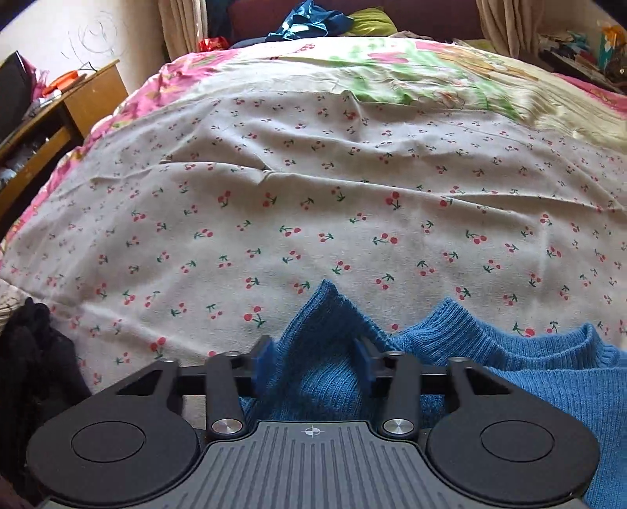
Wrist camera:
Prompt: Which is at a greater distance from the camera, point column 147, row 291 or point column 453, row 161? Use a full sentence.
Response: In this photo, of point column 147, row 291 and point column 453, row 161, the more distant one is point column 453, row 161.

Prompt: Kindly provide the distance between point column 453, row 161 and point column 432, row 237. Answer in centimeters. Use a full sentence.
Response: The estimated distance from point column 432, row 237 to point column 453, row 161 is 11.0 cm.

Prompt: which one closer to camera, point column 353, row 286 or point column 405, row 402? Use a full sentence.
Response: Checking point column 353, row 286 against point column 405, row 402, the one with less depth is point column 405, row 402.

